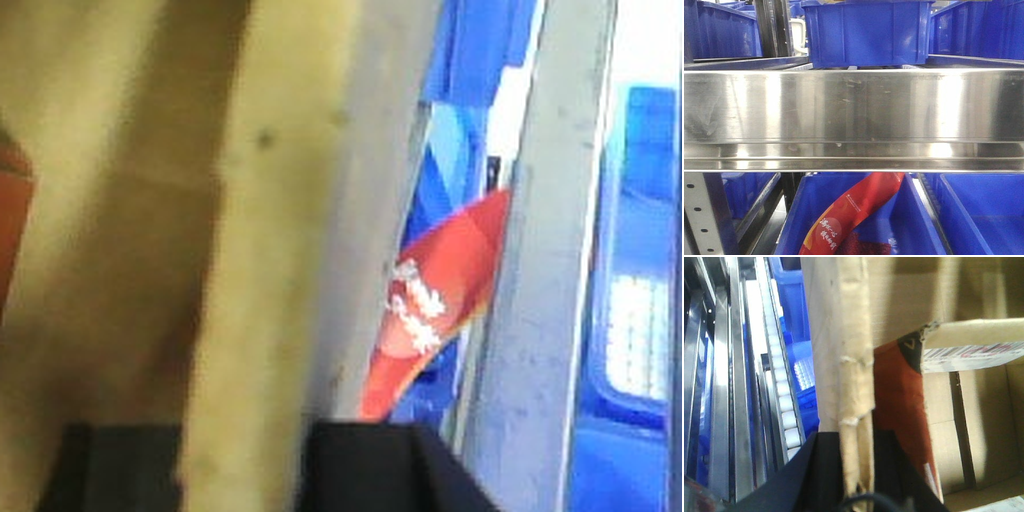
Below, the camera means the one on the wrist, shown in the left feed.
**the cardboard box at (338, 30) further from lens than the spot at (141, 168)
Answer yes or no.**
no

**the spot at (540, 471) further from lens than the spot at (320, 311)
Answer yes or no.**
yes

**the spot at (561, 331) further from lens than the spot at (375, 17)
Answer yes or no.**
yes

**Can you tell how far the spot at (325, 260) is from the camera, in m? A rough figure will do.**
0.08 metres

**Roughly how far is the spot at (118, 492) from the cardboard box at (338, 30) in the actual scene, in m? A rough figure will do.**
0.04 metres

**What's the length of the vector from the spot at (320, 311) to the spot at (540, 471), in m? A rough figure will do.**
0.36 metres

